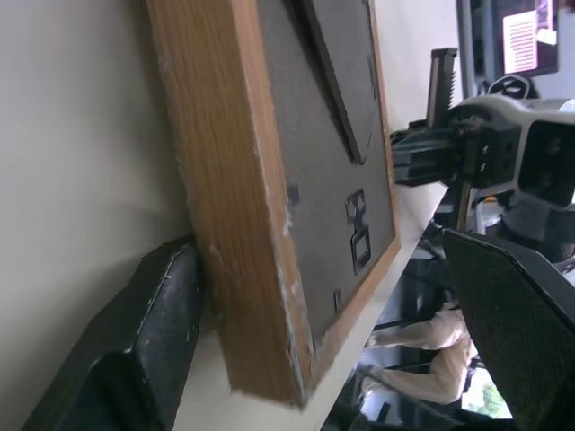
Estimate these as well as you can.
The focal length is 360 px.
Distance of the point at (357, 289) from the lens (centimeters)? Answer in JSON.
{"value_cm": 13.5}
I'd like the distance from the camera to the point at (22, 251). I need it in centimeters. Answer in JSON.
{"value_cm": 6.7}
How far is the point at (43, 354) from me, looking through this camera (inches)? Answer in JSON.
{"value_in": 2.8}
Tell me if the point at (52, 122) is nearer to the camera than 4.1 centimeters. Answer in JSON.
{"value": false}
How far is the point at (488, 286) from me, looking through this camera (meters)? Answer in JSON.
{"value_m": 0.077}
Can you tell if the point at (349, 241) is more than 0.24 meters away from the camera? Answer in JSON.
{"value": false}
